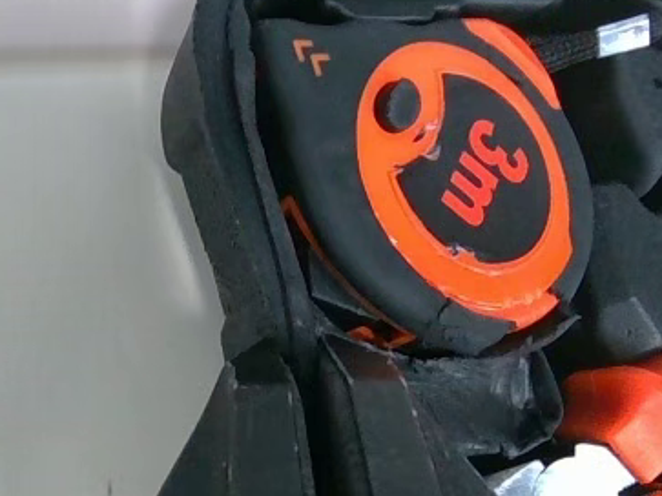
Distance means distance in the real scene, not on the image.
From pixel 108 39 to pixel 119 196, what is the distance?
0.092 ft

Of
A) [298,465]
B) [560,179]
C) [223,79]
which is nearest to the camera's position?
[298,465]

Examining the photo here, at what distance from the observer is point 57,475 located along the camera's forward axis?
10.3 centimetres

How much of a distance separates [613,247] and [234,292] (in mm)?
68

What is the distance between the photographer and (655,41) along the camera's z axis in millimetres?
145

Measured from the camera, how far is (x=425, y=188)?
105 millimetres

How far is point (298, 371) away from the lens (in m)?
0.086

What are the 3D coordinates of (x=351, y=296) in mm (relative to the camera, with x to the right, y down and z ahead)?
(3, 7, 99)

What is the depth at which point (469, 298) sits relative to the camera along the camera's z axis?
0.103 meters

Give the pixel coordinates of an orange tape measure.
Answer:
[460,186]

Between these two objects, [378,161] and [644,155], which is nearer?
[378,161]

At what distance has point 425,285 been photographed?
0.325 ft

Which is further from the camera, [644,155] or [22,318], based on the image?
[644,155]

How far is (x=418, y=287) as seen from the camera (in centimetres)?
9.8

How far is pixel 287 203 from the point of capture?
0.098 metres

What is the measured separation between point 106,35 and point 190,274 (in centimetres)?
4.4

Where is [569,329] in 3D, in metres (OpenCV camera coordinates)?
(0.039, 0.014, 0.124)
